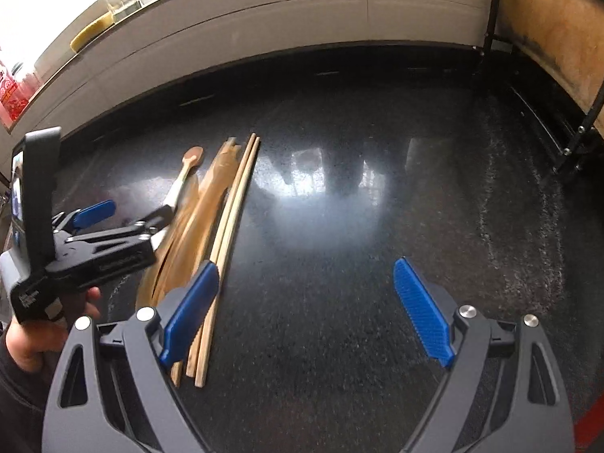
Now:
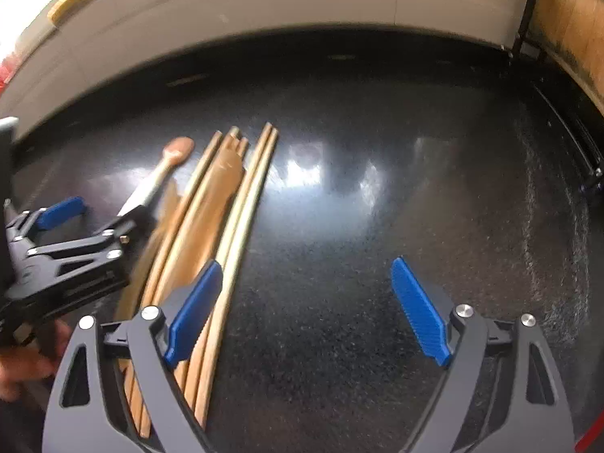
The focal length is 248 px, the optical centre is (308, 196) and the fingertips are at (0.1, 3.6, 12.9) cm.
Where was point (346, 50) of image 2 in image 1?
[329, 67]
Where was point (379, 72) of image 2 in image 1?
[357, 83]
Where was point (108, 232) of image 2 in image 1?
[139, 223]
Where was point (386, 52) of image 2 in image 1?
[365, 65]
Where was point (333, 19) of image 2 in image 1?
[316, 41]
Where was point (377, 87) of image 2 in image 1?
[353, 97]
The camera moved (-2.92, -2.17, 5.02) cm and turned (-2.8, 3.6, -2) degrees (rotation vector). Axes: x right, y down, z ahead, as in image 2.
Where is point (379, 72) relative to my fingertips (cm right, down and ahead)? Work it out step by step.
In image 1: (357, 83)
Lens distortion: too large to triangulate
Depth ≈ 24.8 cm
Right of the camera ≈ 8.1 cm
Down from the camera ≈ -14.2 cm
Offset = (right, down, depth) - fingertips = (8.1, -14.2, 24.8) - (0.1, 3.6, 12.9) = (8.0, -17.8, 11.9) cm
Between the fingers? no
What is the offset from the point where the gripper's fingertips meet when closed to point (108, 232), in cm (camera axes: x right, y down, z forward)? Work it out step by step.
In image 1: (139, 223)
Lens distortion: too large to triangulate
Depth ≈ 11.7 cm
Right of the camera ≈ -12.7 cm
Down from the camera ≈ 2.2 cm
Offset = (right, down, depth) - fingertips = (-12.7, 2.2, 11.7) - (0.1, 3.6, 12.9) = (-12.8, -1.4, -1.2) cm
Between the fingers? no
